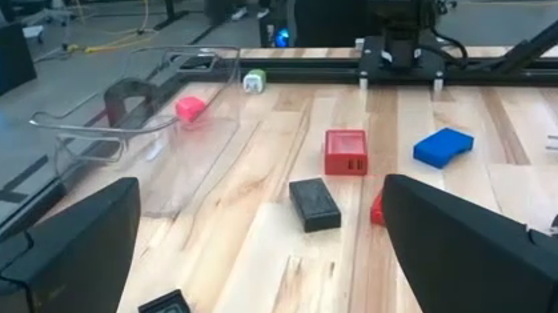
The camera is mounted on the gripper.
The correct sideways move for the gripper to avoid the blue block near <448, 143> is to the left.
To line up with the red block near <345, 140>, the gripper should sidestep right.
